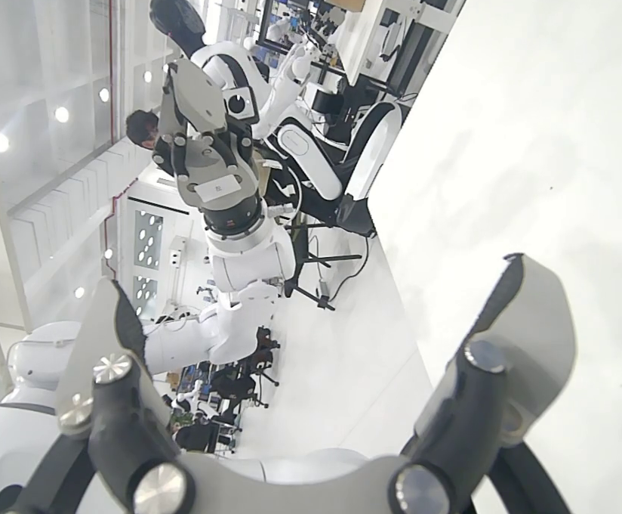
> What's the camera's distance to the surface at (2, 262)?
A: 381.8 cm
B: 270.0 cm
A
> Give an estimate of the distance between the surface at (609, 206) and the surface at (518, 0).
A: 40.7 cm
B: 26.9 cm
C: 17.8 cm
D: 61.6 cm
B
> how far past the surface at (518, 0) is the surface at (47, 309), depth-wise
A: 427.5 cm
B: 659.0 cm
A
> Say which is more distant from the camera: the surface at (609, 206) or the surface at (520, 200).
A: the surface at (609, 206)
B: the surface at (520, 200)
B
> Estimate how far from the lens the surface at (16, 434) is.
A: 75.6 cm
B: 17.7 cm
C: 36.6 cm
C
